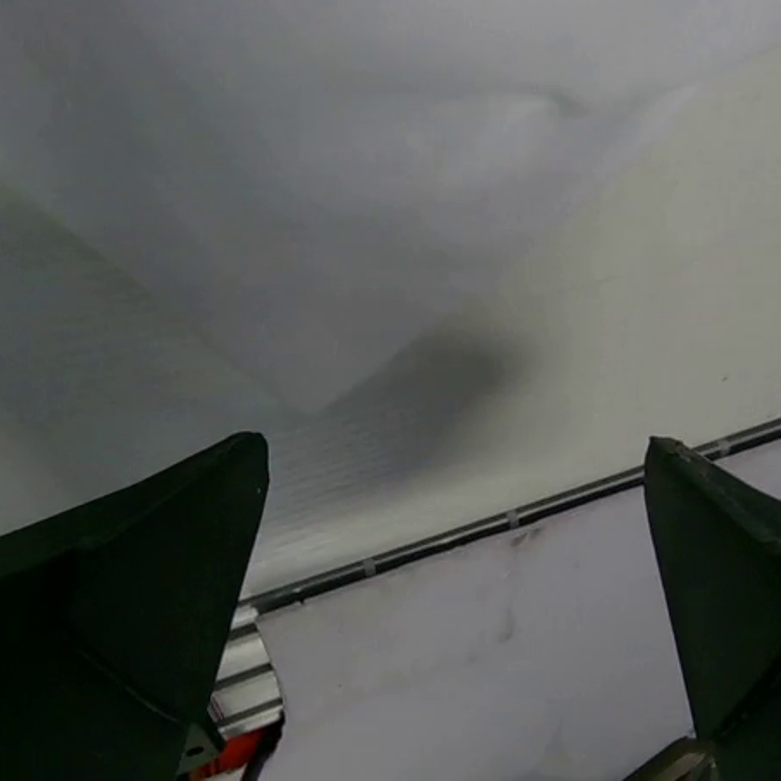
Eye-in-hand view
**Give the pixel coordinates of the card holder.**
no card holder visible

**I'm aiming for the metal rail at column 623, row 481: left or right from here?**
right

